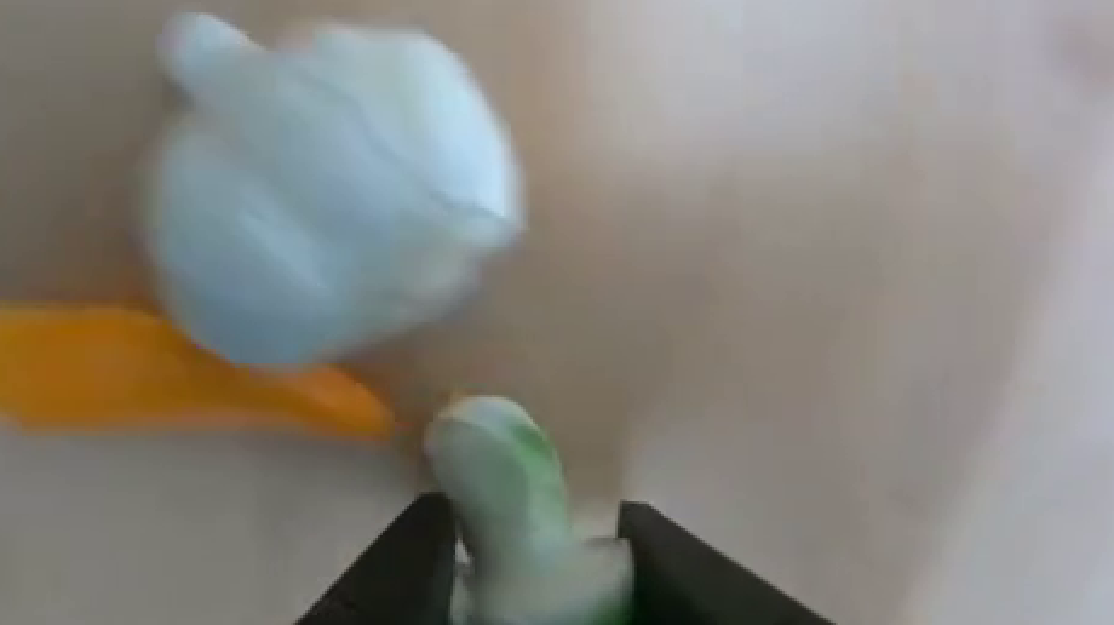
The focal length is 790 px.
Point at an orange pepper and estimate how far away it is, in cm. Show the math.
Pixel: (131, 367)
Edges: (115, 428), (119, 307)
Span in pixels = √((119 - 115)² + (428 - 307)²) = 121 px
True span ≈ 1.4 cm
Depth = focal length · true span / span in pixels = 790 · 1.4 / 121 = 9.1 cm
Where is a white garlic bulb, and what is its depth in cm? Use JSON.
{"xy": [332, 190], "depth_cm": 7.1}
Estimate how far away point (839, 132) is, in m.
0.093
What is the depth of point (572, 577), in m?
0.089
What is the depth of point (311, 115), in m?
0.070
